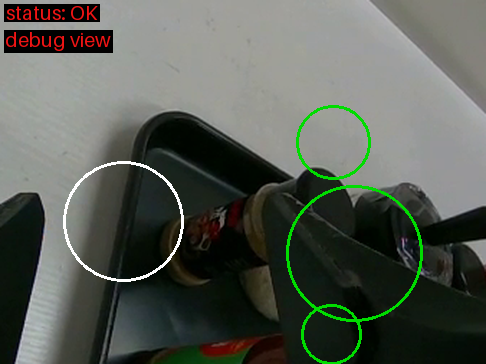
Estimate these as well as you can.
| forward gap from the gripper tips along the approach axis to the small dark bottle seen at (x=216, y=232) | 6.6 centimeters |
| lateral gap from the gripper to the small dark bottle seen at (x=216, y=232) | 2.9 centimeters to the right |
